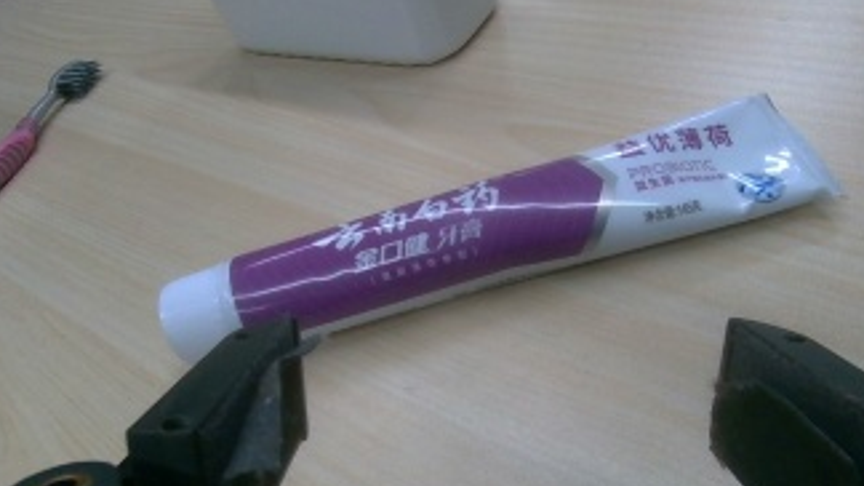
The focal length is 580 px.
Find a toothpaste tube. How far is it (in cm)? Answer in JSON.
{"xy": [724, 169], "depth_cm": 17.0}
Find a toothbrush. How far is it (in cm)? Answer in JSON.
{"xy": [17, 148], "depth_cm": 29.8}
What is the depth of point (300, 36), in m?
0.287
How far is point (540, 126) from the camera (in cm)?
22.3
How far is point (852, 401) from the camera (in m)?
0.069
